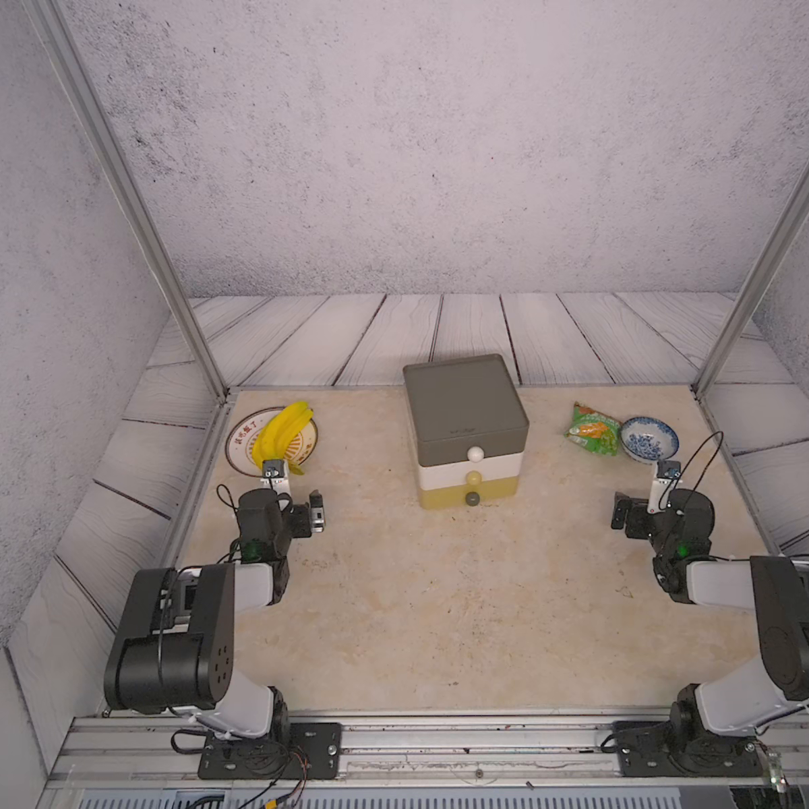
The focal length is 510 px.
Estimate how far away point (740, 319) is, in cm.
109.0
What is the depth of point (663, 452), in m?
1.09
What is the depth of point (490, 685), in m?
0.81
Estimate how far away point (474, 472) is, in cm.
94.6
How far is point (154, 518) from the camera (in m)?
0.99
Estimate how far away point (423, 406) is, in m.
0.91
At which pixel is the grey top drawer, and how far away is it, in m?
(464, 409), 0.911 m
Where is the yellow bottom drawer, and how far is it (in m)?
(474, 494), 0.998 m
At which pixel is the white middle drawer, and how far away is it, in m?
(495, 468), 0.945 m
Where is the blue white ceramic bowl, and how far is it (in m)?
(643, 438), 1.117 m
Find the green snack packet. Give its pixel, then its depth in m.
(594, 431), 1.083 m
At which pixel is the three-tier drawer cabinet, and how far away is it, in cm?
(468, 417), 89.6 cm
